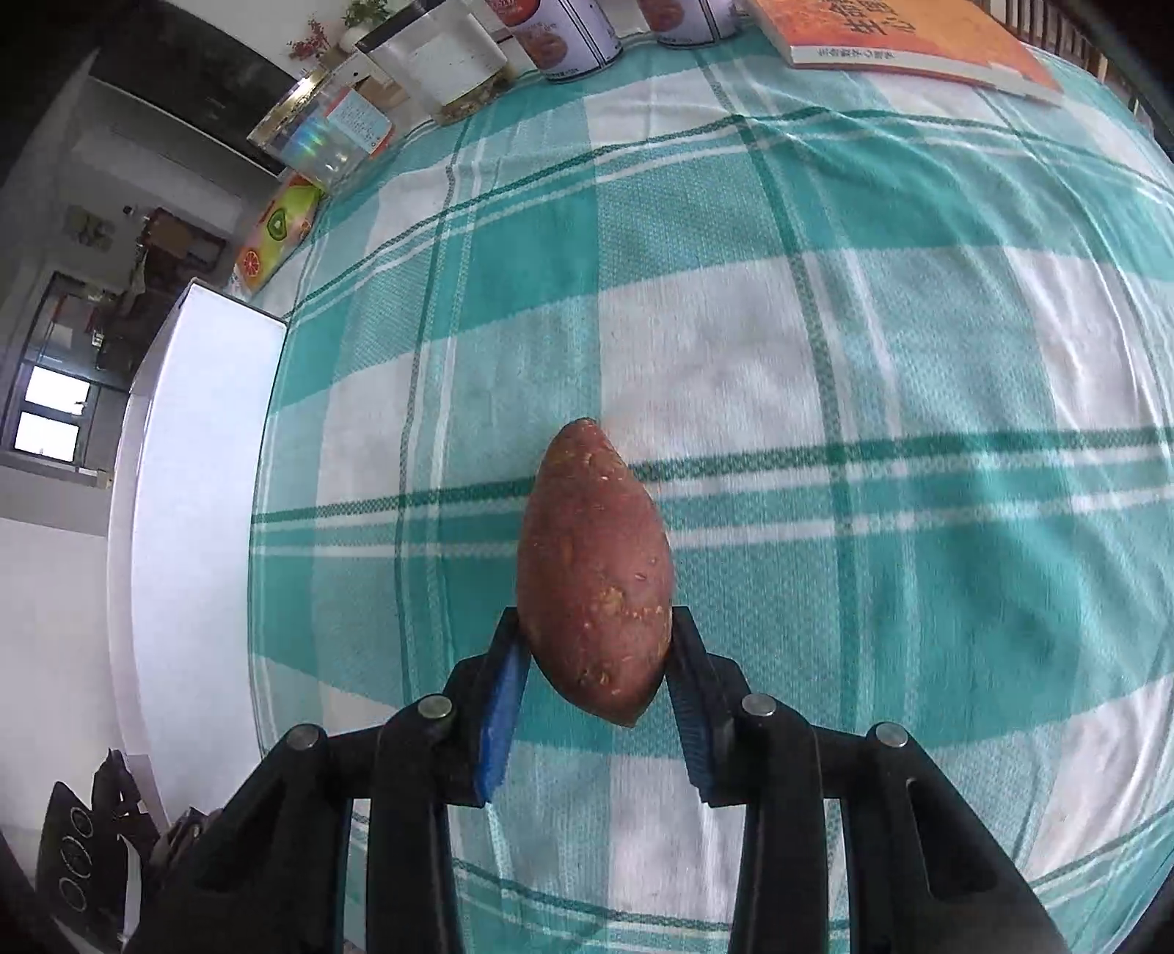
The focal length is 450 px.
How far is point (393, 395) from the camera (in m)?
0.207
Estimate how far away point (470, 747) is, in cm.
7.1
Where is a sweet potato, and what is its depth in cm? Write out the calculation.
Position in the image: (593, 551)
Opposite edges: (518, 566), (673, 576)
Apparent span = √((673 - 518)² + (576 - 566)²) = 155 px
Actual span ≈ 3.9 cm
Depth = focal length × actual span / apparent span = 450 × 3.9 / 155 = 11.3 cm
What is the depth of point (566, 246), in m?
0.178
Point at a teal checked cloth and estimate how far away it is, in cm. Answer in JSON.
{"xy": [866, 323], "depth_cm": 12.4}
